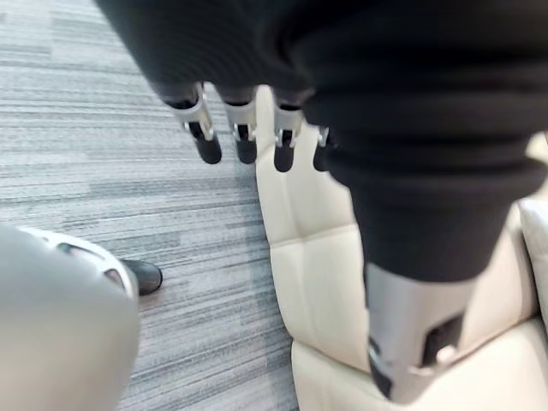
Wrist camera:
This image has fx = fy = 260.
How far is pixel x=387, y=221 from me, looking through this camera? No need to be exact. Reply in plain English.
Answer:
I'd say 6 centimeters.
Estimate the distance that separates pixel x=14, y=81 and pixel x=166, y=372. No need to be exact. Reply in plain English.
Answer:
That's roughly 65 centimeters.
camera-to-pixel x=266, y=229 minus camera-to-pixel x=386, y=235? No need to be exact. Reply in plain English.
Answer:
49 centimeters more distance.
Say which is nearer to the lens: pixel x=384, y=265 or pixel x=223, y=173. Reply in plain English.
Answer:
Pixel x=384, y=265 is nearer the lens.
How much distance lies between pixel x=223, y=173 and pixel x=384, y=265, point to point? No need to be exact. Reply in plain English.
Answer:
About 60 centimeters apart.
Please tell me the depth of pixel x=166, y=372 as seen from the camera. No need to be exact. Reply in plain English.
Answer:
About 52 centimeters from the camera.
